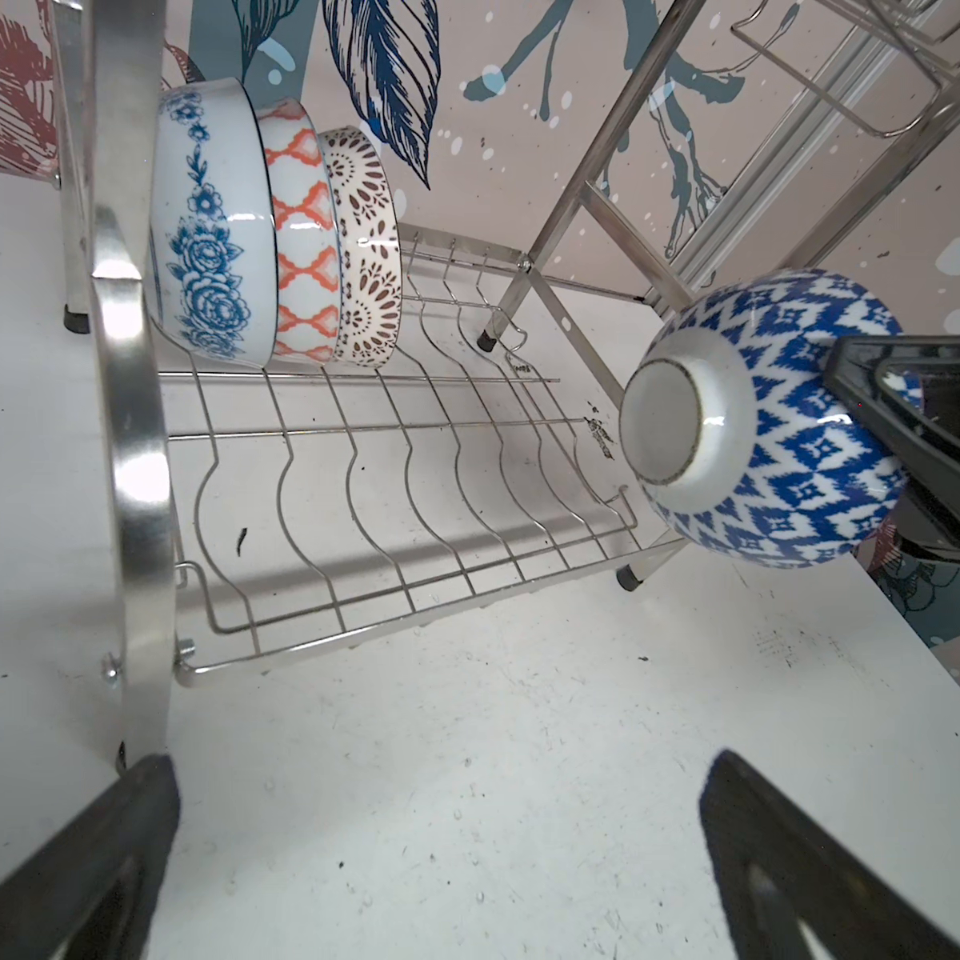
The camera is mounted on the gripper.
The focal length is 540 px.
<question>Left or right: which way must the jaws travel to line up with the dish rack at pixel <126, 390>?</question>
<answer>Left for the dish rack at pixel <126, 390>.</answer>
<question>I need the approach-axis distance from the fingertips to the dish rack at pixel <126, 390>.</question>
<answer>Around 0.053 m to go.</answer>
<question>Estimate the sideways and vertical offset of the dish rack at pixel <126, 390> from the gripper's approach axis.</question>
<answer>Go 0.067 m left and 0.049 m up.</answer>
